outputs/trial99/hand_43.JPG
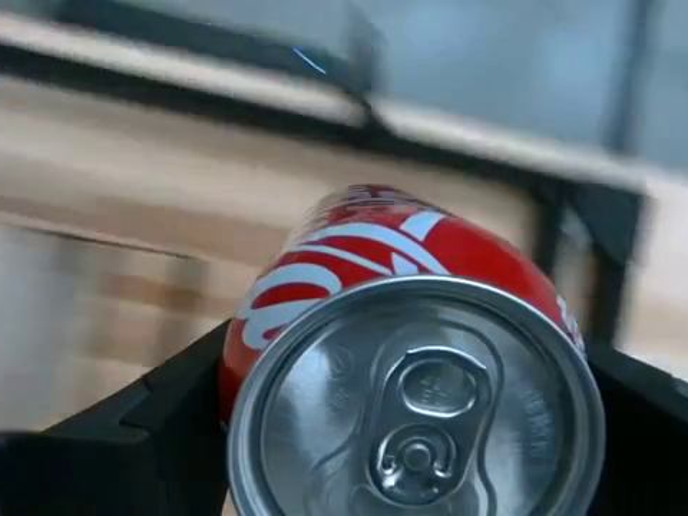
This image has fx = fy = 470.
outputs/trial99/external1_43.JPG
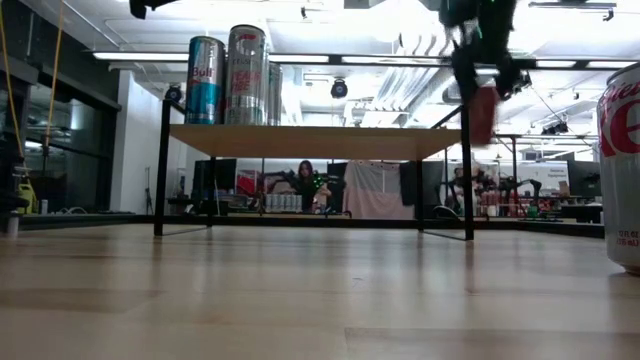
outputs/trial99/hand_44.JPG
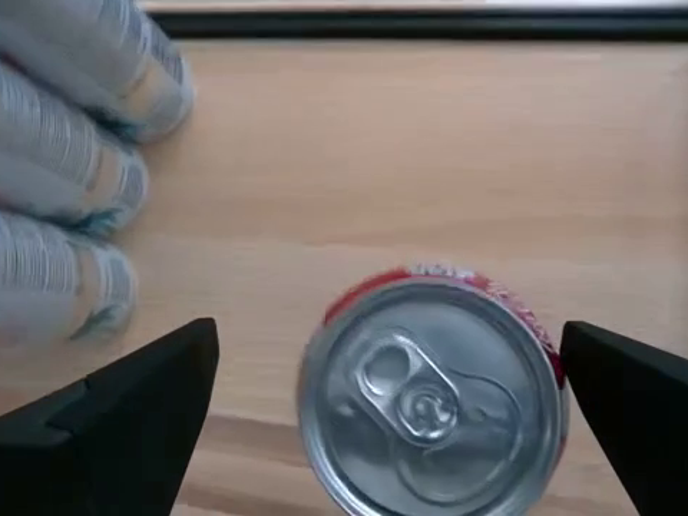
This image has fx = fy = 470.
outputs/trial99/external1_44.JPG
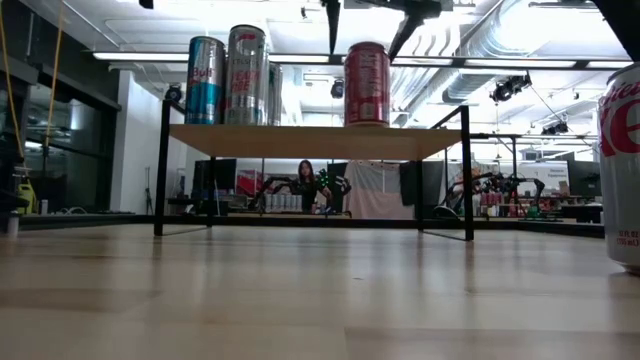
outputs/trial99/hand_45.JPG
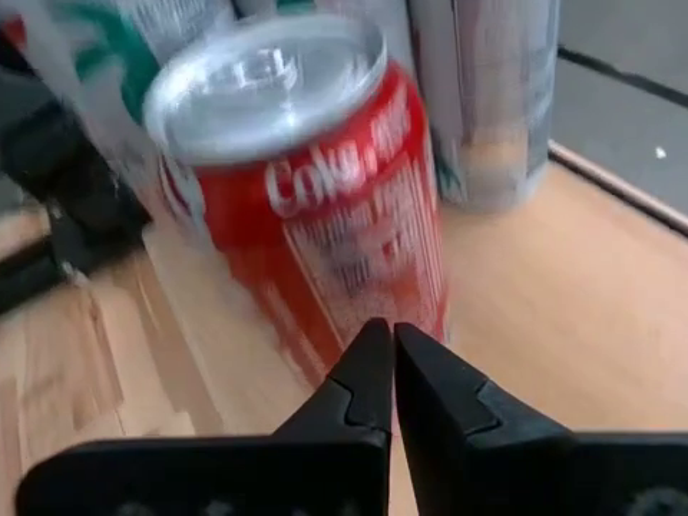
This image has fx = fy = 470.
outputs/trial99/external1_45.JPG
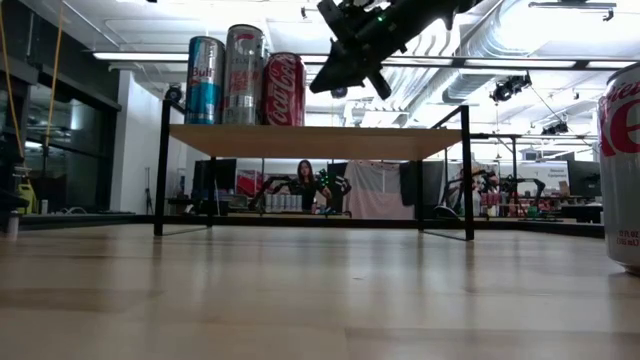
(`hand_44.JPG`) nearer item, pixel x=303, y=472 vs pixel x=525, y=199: Pixel x=525, y=199.
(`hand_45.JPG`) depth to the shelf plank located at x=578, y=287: 186 millimetres.
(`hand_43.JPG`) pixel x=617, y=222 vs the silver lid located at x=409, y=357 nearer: The silver lid located at x=409, y=357.
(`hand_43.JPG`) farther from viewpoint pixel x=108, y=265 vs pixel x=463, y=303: Pixel x=108, y=265.
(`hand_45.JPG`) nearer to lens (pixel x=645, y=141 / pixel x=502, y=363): Pixel x=502, y=363.
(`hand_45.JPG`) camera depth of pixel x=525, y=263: 199 millimetres.
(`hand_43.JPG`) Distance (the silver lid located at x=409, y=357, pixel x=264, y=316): 25 millimetres.
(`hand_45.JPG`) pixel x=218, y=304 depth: 226 millimetres.
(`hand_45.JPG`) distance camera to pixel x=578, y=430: 157 millimetres.
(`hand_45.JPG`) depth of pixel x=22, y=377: 427 millimetres.
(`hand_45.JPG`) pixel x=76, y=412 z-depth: 388 millimetres.
